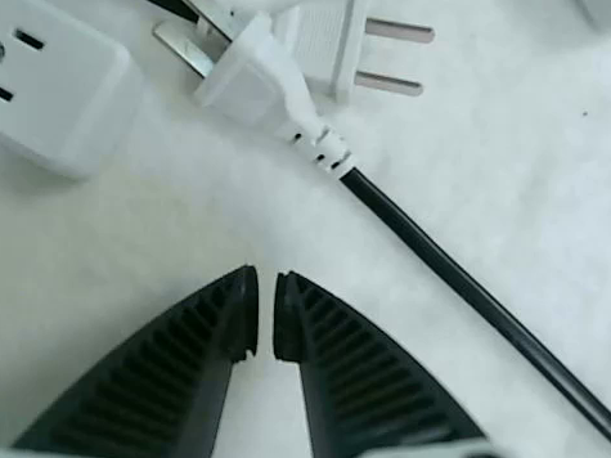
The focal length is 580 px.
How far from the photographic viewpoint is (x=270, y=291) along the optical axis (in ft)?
0.45

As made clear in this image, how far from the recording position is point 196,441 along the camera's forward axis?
0.314ft

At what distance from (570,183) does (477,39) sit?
0.04 m

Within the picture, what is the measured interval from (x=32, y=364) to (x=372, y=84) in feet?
0.34

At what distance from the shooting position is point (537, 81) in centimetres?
14.5

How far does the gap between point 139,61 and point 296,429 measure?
0.10m

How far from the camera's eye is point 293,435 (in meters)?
0.14

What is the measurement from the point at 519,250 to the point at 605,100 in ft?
0.14

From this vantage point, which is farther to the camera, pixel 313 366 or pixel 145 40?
pixel 145 40

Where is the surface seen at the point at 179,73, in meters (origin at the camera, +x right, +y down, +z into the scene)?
(-0.030, -0.037, 0.139)

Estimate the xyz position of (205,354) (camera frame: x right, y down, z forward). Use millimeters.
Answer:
(-18, 22, 104)

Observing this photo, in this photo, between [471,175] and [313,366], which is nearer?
[313,366]

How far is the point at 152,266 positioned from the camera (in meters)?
0.14

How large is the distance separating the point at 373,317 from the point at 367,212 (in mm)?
25

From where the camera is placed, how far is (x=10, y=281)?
0.438ft

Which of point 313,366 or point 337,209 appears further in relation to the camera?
point 337,209

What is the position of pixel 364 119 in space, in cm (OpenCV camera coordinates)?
(1.4, -2.7, 14.1)

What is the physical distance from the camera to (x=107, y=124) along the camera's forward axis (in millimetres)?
123

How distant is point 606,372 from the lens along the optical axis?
0.469ft

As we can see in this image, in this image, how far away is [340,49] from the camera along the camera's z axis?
134 mm

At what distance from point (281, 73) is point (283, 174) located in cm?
2.4
